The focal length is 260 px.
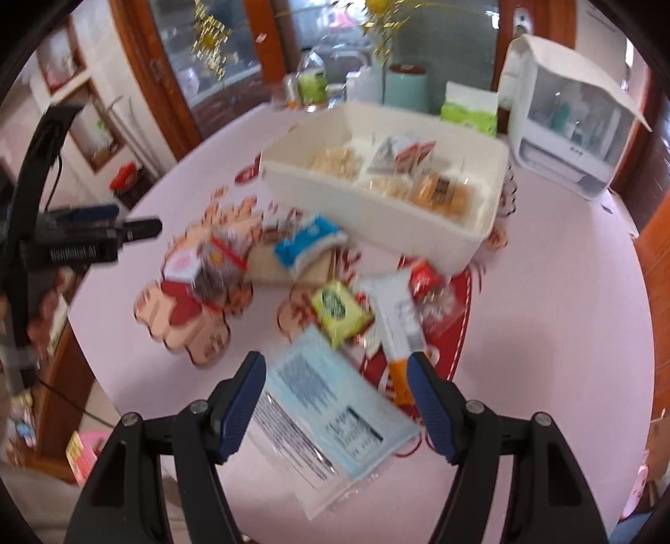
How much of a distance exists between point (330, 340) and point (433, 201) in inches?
8.14

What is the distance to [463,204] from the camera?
0.926 ft

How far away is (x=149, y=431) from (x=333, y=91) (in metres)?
0.727

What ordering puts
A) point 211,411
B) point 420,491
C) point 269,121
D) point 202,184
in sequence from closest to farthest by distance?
point 211,411, point 420,491, point 202,184, point 269,121

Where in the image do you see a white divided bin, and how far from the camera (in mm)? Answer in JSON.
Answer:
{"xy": [377, 209], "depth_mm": 253}

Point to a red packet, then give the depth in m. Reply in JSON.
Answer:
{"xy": [425, 276], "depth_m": 0.246}

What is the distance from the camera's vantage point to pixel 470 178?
0.362 m

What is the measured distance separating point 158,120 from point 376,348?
146.3 cm

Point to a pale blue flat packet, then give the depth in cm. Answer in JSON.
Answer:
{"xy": [327, 419], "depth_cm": 19.6}

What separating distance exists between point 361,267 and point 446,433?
0.243 m

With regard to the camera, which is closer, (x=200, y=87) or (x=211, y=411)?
(x=211, y=411)

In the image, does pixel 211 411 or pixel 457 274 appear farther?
pixel 457 274

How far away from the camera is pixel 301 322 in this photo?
0.273 m

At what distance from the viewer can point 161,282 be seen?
0.331 metres

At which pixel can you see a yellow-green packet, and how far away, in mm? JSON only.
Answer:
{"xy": [339, 310], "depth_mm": 243}

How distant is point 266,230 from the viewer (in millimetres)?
331

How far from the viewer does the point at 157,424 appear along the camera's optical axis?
0.064 meters

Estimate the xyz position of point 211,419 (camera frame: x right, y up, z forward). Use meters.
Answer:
(-0.041, -0.043, 0.069)

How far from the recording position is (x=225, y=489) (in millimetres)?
186

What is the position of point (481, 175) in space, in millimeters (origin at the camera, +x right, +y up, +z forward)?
(243, 189, 348)

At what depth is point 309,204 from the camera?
324mm
